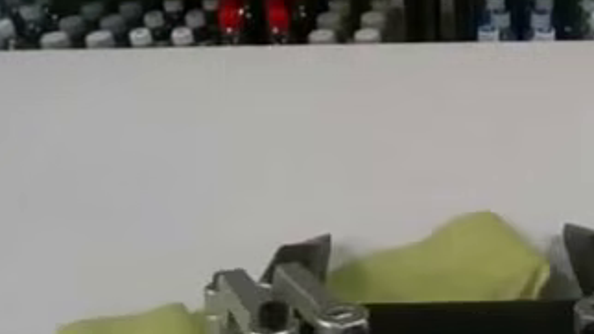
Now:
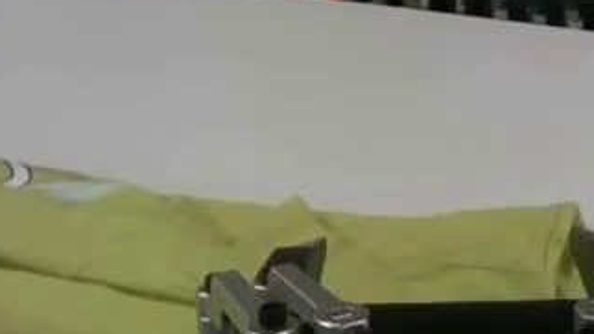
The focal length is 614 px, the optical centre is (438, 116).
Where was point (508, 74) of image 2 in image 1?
[590, 164]
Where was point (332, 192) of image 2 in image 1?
out of view
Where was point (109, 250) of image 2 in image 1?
out of view
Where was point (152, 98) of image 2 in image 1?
out of view
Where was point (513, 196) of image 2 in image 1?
out of view
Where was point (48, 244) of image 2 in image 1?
out of view
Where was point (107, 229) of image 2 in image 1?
out of view
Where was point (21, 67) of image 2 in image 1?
out of view
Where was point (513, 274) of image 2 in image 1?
out of view
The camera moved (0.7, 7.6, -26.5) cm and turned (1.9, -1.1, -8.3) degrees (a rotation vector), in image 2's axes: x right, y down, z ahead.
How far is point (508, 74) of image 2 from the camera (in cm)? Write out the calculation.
Same point in image 1: (590, 164)
Lens distortion: small
Without the rotation = (590, 164) rotated by (-1.9, 1.1, 8.3) degrees = (593, 207)
Disparity in y = 207 - 74 = 133 px
Pixels from centre = 207 - 116 = 91 px
Depth = (focal length × move down - pixels from centre × move ahead) / disparity = (614 × 7.6 - 91 × (-26.5)) / 133 = (4666.4 - (-2411.5)) / 133 = 7077.9 / 133 = 53.2 cm
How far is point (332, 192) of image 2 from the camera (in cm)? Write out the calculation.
Same point in image 1: out of view, so can't triangulate
Depth by eye ≈ 37.4 cm
